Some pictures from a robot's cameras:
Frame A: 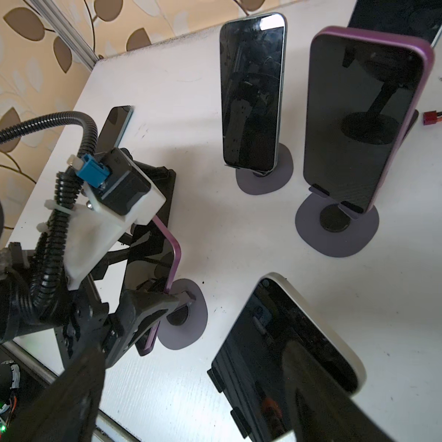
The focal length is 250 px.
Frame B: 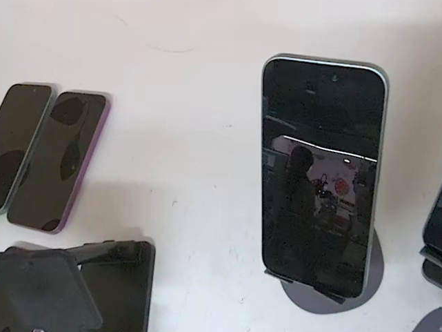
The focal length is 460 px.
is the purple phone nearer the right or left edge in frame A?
right

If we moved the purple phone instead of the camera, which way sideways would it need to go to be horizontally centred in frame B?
right

